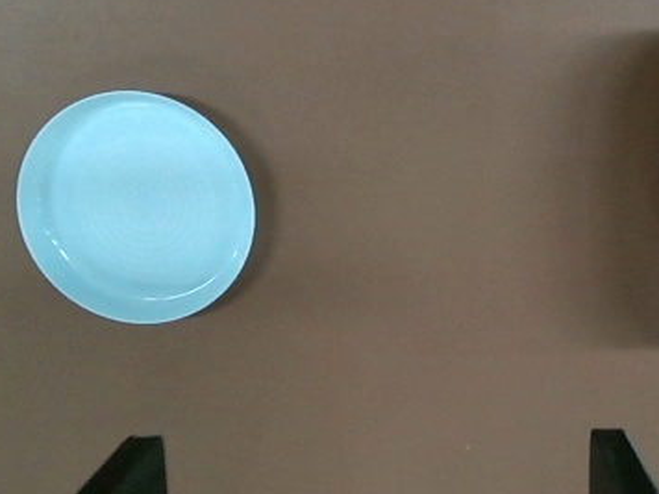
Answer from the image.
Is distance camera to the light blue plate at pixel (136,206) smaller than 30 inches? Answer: yes
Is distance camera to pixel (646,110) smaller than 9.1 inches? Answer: no
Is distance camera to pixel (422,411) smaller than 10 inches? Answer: no
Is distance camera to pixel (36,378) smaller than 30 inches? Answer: yes
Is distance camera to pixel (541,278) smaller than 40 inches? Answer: yes
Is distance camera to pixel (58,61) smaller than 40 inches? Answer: yes
